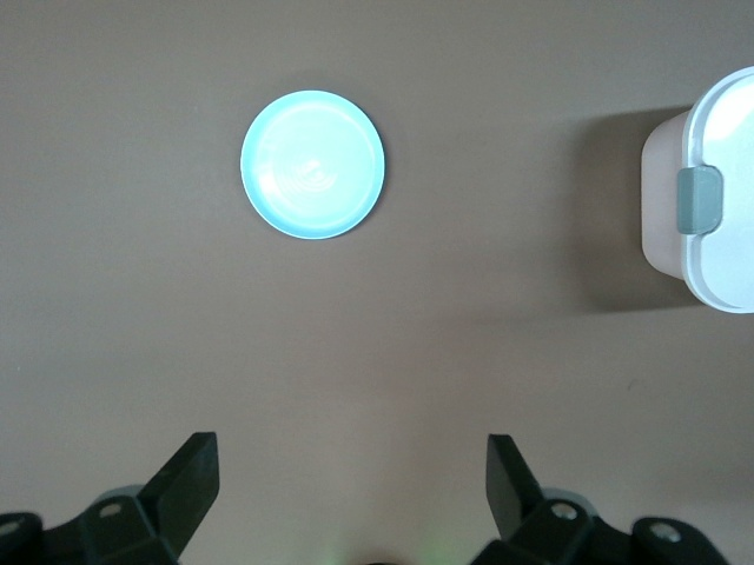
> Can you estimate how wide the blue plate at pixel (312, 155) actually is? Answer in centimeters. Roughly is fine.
19cm
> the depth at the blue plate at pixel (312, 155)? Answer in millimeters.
591mm
